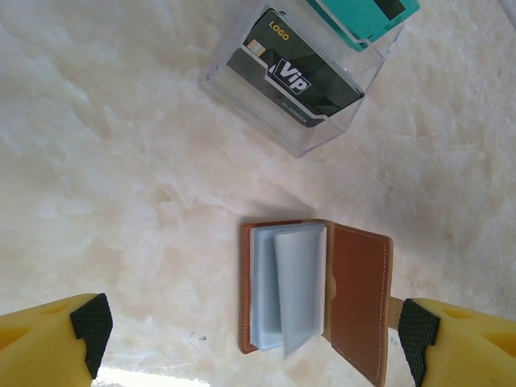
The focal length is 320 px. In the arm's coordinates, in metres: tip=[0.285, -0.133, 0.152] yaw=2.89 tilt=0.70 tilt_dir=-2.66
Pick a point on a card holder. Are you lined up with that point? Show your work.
Card holder: pixel (357, 273)
Spot straight below the gripper: (143, 245)
Offset right in the picture: about 0.136 m
Offset up in the picture: about -0.023 m
Picture right, in the arm's axes = (cos(yaw), sin(yaw)) = (cos(2.89), sin(2.89)) = (-0.969, 0.249)
Picture up, in the arm's axes = (-sin(yaw), cos(yaw)) = (-0.249, -0.969)
Move = offset right * picture right + offset up * picture up = 0.136 * (-0.969, 0.249) + (-0.023) * (-0.249, -0.969) = (-0.126, 0.056) m
Target = tip + move = (0.285, -0.133) + (-0.126, 0.056) = (0.159, -0.077) m
Length of the move = sqrt((-0.126)^2 + 0.056^2) = 0.138 m
Lined up (within 0.02 m)? 0.138 >= 0.02, so no
